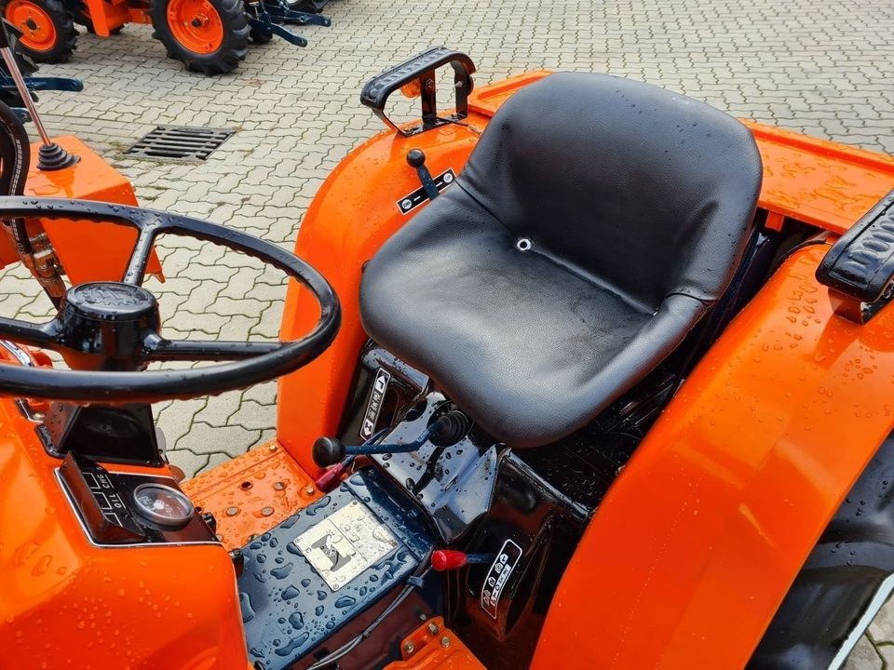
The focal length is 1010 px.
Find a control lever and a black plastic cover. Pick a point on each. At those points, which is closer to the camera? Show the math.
Control lever: pixel (432, 434), depth ≈ 144.2 cm
Black plastic cover: pixel (413, 73), depth ≈ 164.5 cm
Compare the depths: 144.2 < 164.5
Answer: control lever
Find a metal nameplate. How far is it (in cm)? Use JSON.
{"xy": [345, 544], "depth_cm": 144.4}
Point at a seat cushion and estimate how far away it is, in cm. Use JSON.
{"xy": [587, 255], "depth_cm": 148.8}
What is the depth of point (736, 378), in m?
1.187
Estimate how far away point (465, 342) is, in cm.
135.0
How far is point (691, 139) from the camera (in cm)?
134.4
